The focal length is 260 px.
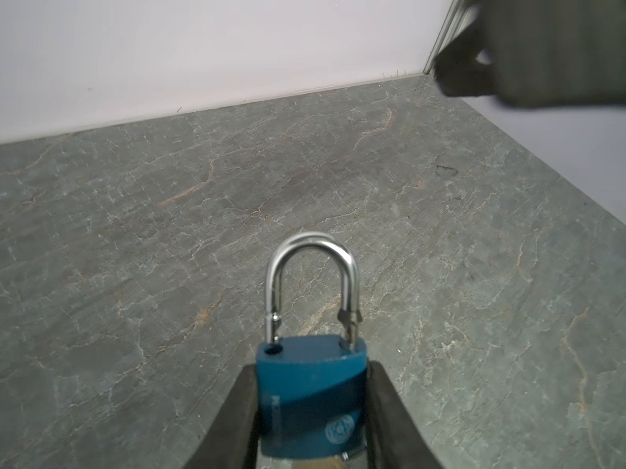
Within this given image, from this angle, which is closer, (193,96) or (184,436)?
(184,436)

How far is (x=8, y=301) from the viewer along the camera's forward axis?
268mm

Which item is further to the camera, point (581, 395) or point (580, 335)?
point (580, 335)

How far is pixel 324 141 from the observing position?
0.486 meters

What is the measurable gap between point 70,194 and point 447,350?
514 millimetres

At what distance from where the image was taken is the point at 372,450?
80mm

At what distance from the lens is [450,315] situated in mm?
330

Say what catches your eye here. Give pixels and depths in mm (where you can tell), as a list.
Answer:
- blue padlock (313, 398): 84 mm
- silver shackle (310, 276)

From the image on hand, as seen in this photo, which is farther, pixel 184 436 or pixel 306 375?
pixel 184 436

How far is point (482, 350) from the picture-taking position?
31.1 centimetres

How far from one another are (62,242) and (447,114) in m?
0.719

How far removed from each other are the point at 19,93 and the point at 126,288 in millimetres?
344

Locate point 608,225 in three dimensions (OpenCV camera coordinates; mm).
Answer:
(509, -15, 467)

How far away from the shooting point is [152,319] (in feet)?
0.911

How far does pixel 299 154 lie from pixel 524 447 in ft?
1.449

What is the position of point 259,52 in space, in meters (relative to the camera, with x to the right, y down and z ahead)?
(-0.102, -0.327, 0.500)

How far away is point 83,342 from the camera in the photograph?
258 mm

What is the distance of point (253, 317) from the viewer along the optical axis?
11.60 inches
